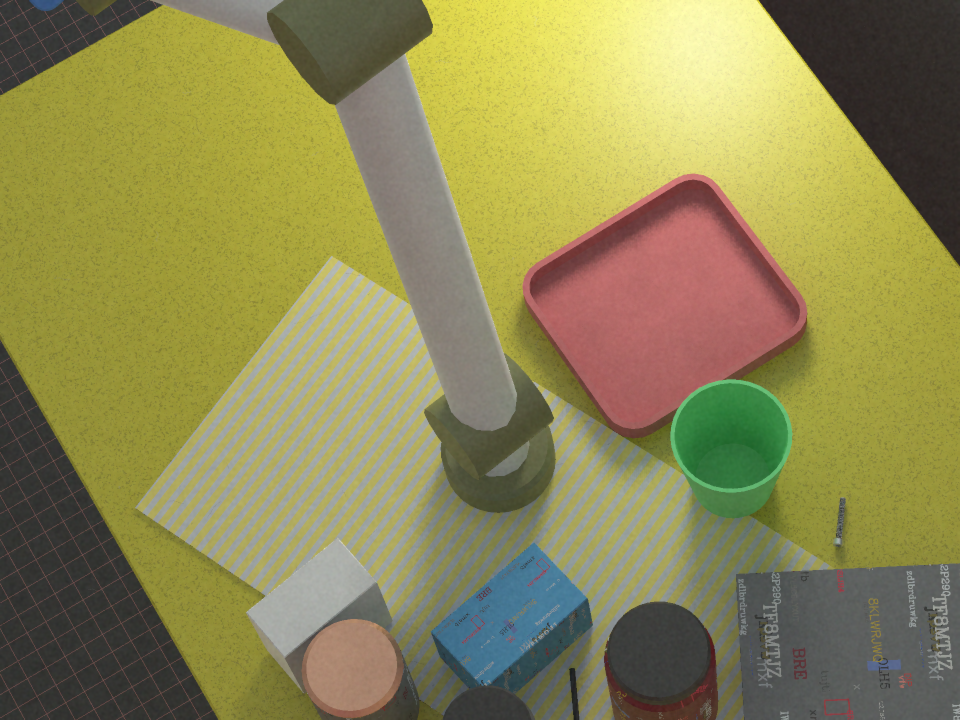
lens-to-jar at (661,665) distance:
6.3 feet.
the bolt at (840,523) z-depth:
6.9 feet.
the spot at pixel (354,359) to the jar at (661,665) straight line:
1.4 feet.
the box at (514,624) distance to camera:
6.7 feet.
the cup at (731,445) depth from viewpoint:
7.0 feet.
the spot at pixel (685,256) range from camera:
7.2 feet.
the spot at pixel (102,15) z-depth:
10.8 feet.
